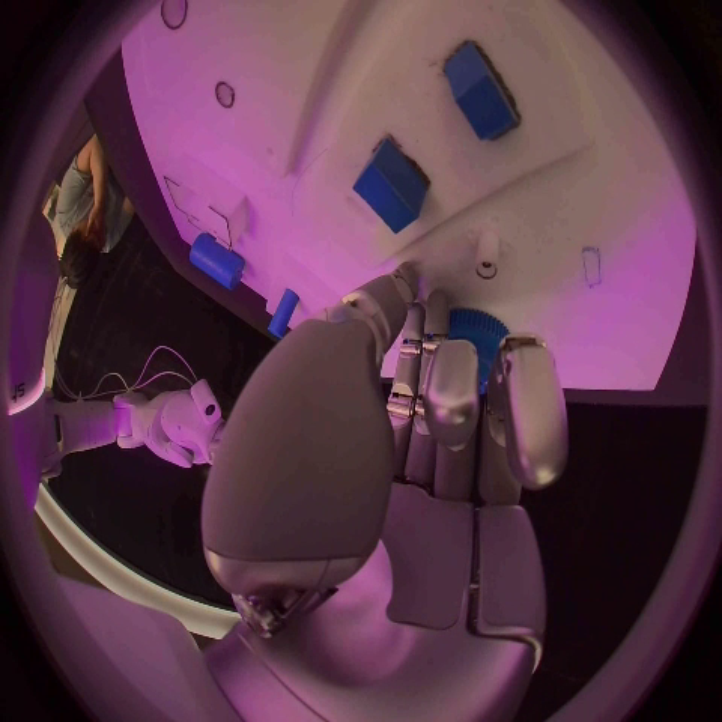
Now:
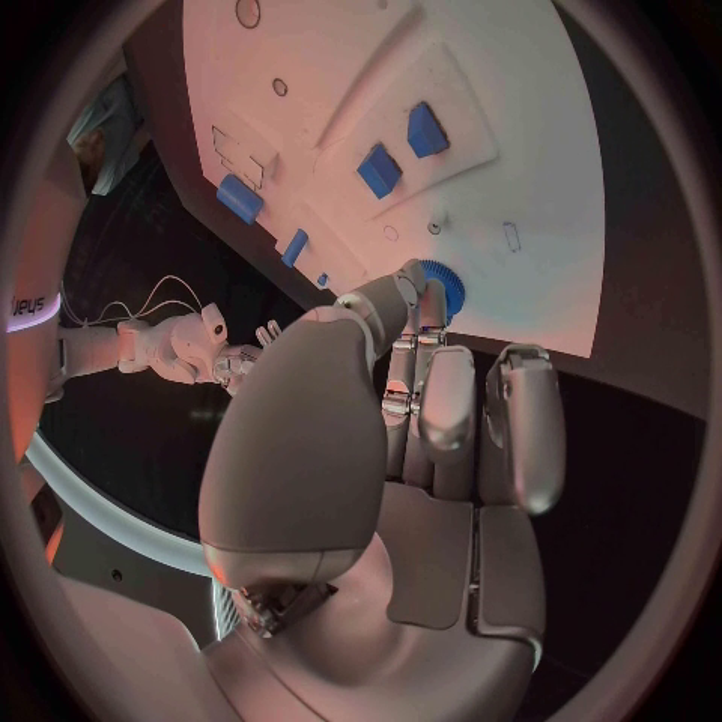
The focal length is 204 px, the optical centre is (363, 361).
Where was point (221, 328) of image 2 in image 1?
[214, 408]
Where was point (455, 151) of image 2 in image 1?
[525, 132]
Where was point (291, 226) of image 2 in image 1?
[277, 285]
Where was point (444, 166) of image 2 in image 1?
[505, 163]
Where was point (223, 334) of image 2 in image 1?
[216, 414]
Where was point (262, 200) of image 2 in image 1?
[241, 258]
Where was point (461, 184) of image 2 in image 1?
[527, 193]
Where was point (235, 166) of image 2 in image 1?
[201, 222]
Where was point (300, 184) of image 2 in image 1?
[278, 232]
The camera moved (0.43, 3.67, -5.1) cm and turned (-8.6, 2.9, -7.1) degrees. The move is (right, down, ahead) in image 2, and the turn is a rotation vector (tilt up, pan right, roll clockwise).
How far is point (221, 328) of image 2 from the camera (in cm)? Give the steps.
In image 1: (214, 408)
Lens distortion: too large to triangulate
Depth by eye ≈ 30.6 cm
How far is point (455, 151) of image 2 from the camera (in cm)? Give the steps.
In image 1: (525, 132)
Lens distortion: too large to triangulate
Depth by eye ≈ 7.7 cm
